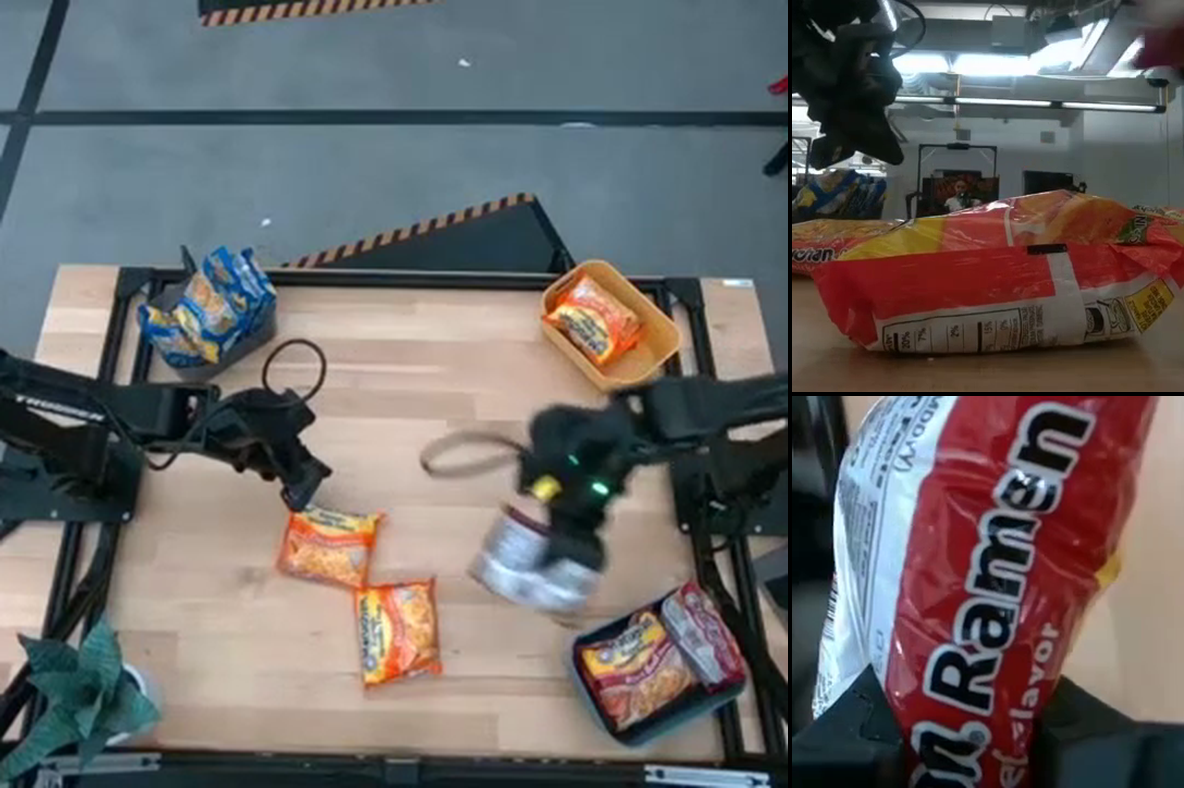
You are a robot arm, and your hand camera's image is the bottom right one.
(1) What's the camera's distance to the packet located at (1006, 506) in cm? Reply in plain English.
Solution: The camera is 6.5 cm from the packet located at (1006, 506).
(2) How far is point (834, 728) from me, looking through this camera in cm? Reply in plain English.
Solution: 6.0 cm, roughly.
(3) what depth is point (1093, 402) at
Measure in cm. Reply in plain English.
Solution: Its depth is about 6.4 cm.
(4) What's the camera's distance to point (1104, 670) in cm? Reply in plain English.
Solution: Around 28.9 cm.
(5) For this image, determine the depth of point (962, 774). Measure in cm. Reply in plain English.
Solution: Looks like 6.6 cm.
